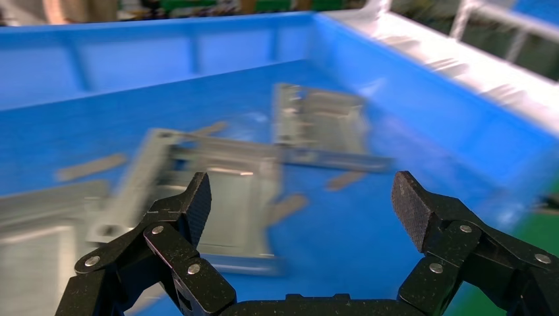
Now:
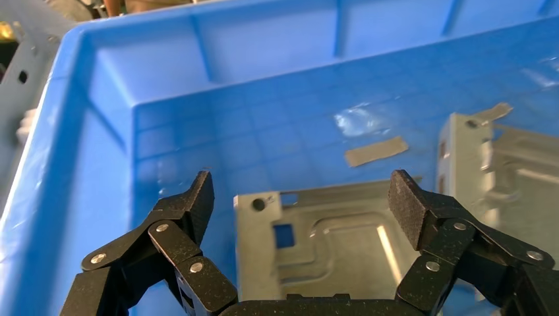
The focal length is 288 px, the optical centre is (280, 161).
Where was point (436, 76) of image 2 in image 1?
[188, 101]
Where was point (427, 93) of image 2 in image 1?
[176, 115]
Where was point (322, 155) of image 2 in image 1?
[54, 174]
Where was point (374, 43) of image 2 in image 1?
[133, 76]
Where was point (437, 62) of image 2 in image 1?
[192, 90]
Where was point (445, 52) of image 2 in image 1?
[201, 83]
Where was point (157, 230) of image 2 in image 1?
on the gripper
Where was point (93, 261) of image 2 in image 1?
on the gripper
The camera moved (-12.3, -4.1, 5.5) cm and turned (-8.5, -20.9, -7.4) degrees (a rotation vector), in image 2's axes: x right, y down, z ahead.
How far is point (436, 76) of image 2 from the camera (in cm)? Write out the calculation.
Match in image 1: (188, 101)
Lens distortion: small
With the camera's turn undone = (188, 101) rotated by (8.5, 20.9, 7.4) degrees = (306, 53)
Shift in x = 306 - 436 = -130 px
Pixels from centre = 306 - 280 = 26 px
Depth = (focal length · move right - pixels from centre · move ahead) / shift = (288 · (-12.3) - 26 · 5.5) / (-130) = (-3542.4 - 143) / (-130) = -3685.4 / (-130) = 28.3 cm
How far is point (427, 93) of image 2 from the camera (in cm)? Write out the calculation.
Match in image 1: (176, 115)
Lens distortion: small
With the camera's turn undone = (176, 115) rotated by (8.5, 20.9, 7.4) degrees = (293, 67)
Shift in x = 293 - 427 = -134 px
Pixels from centre = 293 - 280 = 13 px
Depth = (focal length · move right - pixels from centre · move ahead) / shift = (288 · (-12.3) - 13 · 5.5) / (-134) = (-3542.4 - 71.5) / (-134) = -3613.9 / (-134) = 27.0 cm
